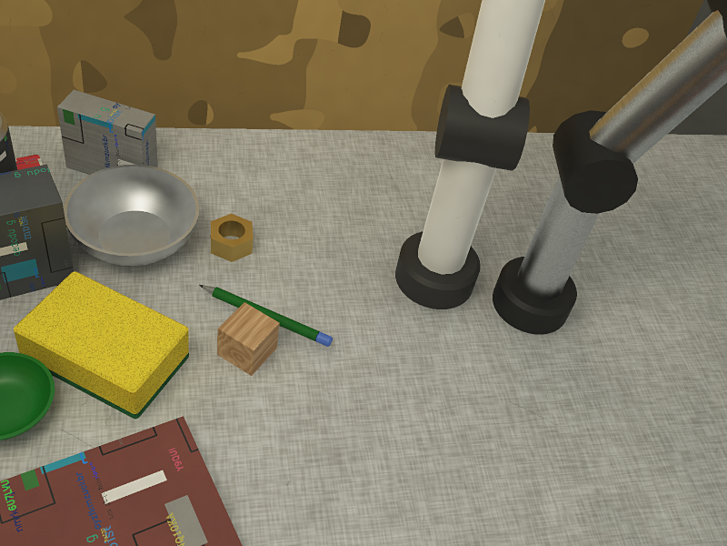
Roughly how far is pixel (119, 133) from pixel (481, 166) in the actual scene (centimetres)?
34.3
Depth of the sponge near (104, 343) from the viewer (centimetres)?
65.7
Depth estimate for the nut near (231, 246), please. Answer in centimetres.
77.2
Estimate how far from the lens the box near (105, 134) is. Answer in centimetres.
79.0
